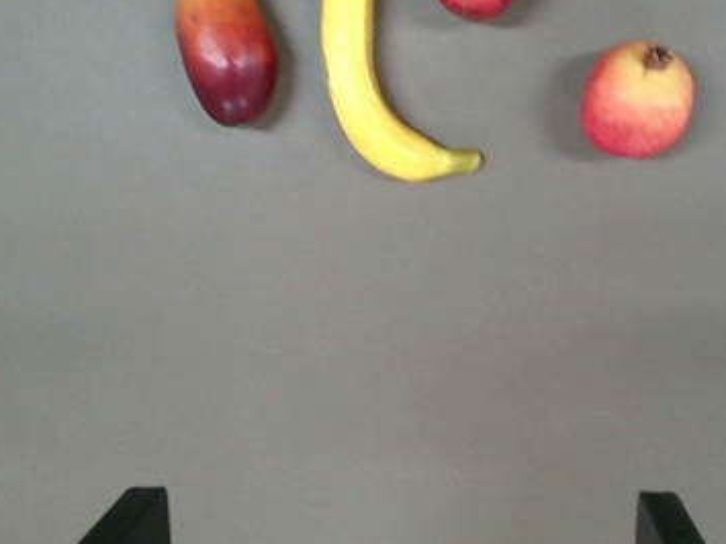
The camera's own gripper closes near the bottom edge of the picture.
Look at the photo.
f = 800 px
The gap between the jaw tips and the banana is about 43.5 centimetres.
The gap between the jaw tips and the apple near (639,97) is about 40.6 centimetres.
